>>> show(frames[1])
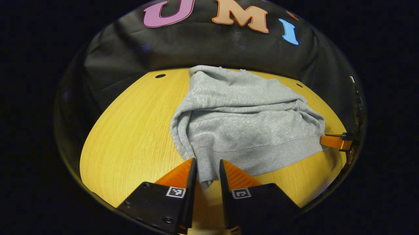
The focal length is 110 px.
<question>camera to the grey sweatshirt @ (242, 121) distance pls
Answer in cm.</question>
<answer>Maybe 18.9 cm.</answer>
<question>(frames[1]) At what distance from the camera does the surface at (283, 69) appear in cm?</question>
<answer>Maybe 48.2 cm.</answer>
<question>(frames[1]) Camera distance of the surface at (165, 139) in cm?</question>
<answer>17.9 cm or so.</answer>
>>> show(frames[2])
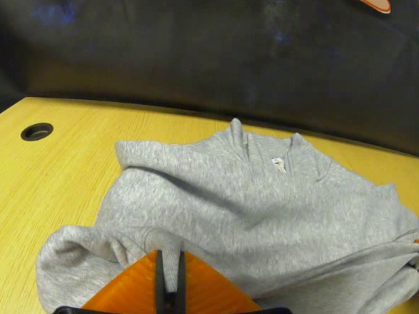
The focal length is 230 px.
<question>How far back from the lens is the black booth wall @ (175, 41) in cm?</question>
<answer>29.1 cm from the camera.</answer>
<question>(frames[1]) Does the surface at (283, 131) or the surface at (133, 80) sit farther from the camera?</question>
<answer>The surface at (133, 80) is further away.</answer>
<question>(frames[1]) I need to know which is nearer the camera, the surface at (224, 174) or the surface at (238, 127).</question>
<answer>The surface at (224, 174).</answer>
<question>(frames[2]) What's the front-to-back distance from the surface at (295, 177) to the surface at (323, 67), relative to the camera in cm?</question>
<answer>It's 8.0 cm deeper.</answer>
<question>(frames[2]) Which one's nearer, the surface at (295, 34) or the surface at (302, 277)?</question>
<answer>The surface at (302, 277) is in front.</answer>
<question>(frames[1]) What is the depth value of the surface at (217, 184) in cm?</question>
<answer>It's about 12.0 cm away.</answer>
